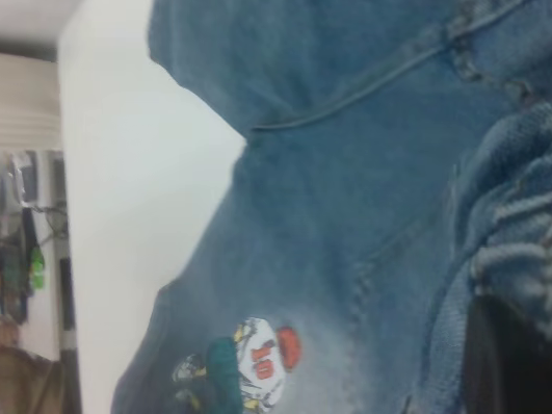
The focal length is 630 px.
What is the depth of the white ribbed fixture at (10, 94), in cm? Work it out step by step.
True size ≈ 15.9 cm
Opposite edges: (10, 55), (10, 149)
Size in pixels = 149 − 55 = 94 px
Depth = focal length × true size ÷ size in pixels = 630 × 15.9 ÷ 94 = 106.6 cm
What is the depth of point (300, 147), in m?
0.352
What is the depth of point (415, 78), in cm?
27.1
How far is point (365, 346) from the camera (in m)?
0.315
